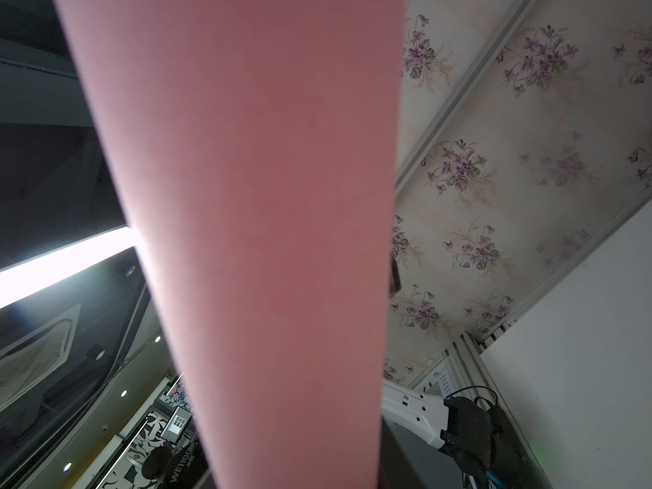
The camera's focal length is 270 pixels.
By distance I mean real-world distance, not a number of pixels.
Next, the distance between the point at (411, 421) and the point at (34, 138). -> About 317.3 centimetres
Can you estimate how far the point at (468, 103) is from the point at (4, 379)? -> About 356.8 centimetres
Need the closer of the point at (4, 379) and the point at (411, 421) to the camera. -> The point at (411, 421)
